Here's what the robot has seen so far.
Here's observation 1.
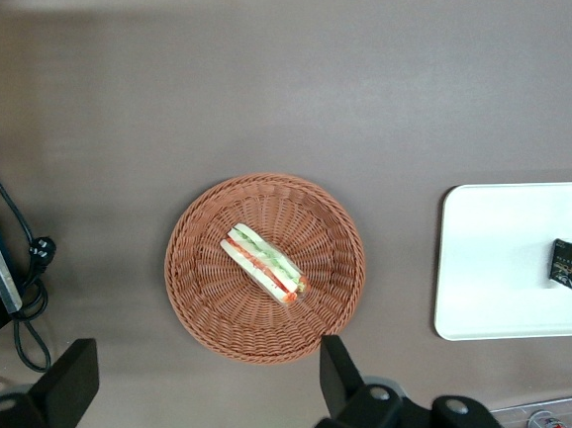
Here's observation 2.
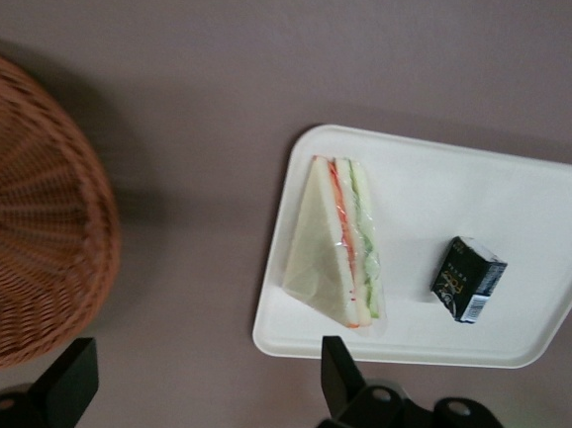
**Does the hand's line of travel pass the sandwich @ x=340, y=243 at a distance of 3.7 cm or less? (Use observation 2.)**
no

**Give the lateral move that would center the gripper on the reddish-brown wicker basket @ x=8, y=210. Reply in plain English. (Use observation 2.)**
To be in line with the reddish-brown wicker basket @ x=8, y=210, the fingertips should slide 20.3 cm to the left.

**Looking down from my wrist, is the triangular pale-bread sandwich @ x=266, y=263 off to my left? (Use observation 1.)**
no

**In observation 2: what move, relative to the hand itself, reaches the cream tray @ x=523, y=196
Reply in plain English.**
Measured from the fingertips in the gripper frame, the cream tray @ x=523, y=196 lies 29.0 cm to the right, 3.2 cm up and 24.1 cm forward.

